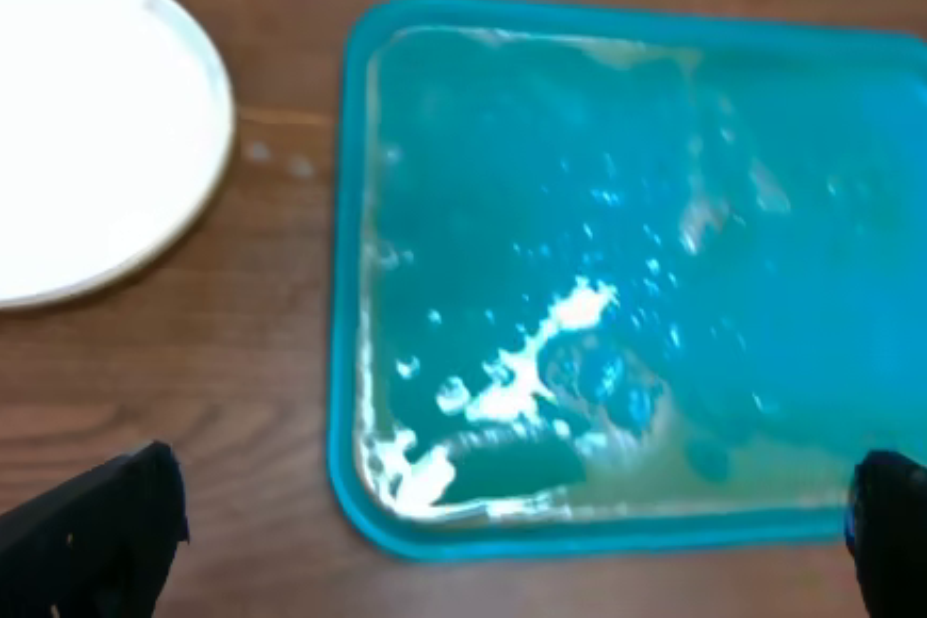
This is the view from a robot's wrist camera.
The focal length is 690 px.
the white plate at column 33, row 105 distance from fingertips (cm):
36.1
